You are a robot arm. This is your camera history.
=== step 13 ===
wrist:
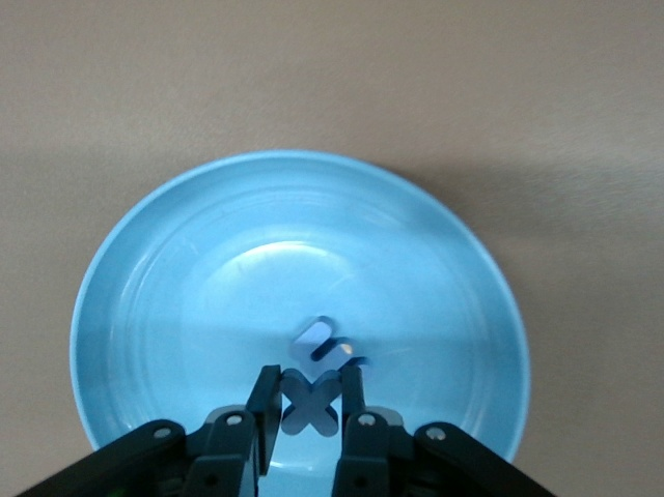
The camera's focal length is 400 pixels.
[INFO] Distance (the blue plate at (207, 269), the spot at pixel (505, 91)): 0.153 metres
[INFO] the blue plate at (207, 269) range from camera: 0.187 metres
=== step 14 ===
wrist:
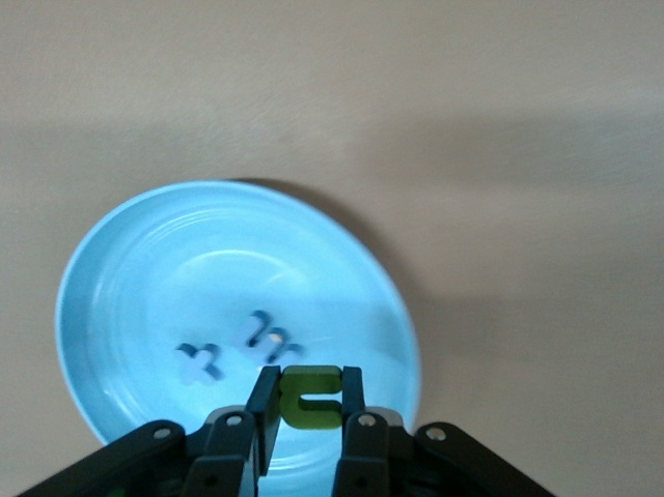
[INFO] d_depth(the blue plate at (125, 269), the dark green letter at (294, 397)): 0.078 metres
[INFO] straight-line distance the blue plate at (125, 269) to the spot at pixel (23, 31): 0.133 metres
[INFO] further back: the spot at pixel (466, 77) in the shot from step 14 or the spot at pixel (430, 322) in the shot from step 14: the spot at pixel (430, 322) in the shot from step 14
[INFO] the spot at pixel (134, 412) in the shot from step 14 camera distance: 0.246 metres
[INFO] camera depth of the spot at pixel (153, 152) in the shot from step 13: 0.186 metres
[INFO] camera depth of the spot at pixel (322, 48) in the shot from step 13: 0.172 metres
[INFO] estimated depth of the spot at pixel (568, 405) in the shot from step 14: 0.218 metres
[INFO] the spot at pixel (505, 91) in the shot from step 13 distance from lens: 0.169 metres
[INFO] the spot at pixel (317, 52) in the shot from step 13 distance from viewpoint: 0.172 metres
